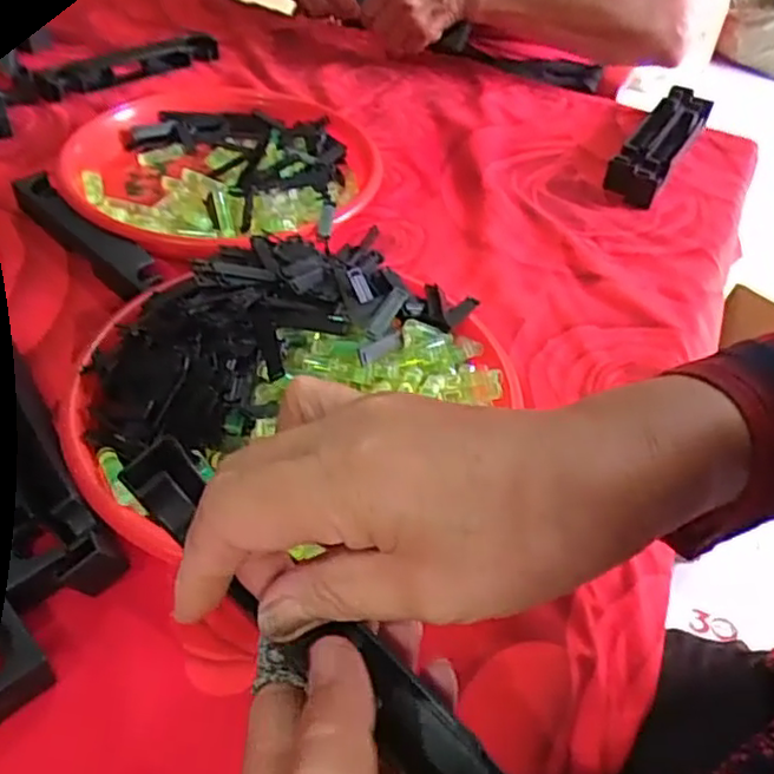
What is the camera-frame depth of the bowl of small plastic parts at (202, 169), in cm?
61.7
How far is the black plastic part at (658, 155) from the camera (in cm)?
75.9
